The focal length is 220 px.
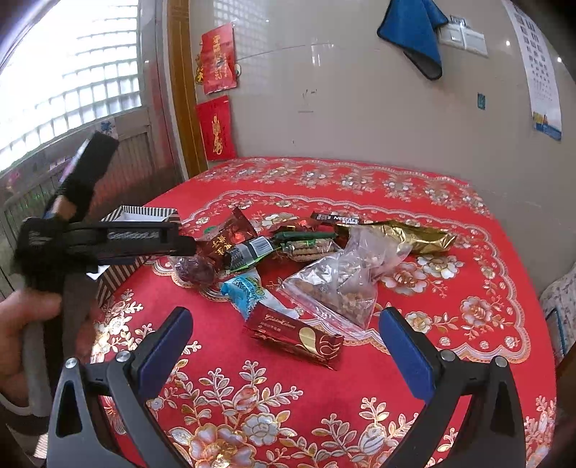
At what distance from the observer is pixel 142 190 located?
67.8 centimetres

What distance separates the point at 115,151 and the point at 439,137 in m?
0.71

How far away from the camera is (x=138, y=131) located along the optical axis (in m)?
0.59

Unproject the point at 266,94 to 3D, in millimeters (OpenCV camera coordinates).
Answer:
(-63, -495, 620)

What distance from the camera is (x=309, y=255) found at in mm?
236

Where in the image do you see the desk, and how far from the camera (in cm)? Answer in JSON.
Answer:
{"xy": [360, 384], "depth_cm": 14.4}

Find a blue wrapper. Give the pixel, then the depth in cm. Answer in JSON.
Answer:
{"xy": [245, 292], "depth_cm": 20.9}

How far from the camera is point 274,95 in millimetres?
613

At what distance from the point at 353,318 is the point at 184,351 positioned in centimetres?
16.4

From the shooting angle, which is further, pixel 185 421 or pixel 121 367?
pixel 185 421

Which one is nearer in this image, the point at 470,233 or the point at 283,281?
the point at 283,281

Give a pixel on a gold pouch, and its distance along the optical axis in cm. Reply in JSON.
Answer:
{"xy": [406, 236], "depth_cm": 25.8}

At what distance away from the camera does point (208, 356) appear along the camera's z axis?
17.5 cm

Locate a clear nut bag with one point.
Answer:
(342,284)

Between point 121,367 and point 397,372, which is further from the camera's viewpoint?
point 397,372

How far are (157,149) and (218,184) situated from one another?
40.0 centimetres

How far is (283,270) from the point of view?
0.26 metres

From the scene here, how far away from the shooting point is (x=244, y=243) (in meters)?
0.26

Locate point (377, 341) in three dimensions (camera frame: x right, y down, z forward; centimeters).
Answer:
(8.3, 8.9, 17.3)

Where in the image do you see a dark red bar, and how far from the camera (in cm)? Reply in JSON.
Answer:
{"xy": [299, 337], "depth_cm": 17.1}

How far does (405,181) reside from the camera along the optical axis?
18.77 inches

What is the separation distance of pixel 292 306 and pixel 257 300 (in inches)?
1.60
